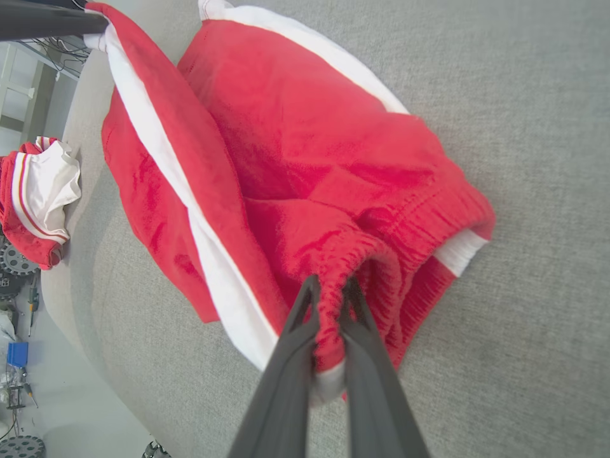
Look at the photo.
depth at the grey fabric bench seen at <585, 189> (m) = 0.10
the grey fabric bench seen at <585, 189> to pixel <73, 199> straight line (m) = 0.46
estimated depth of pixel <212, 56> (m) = 0.22
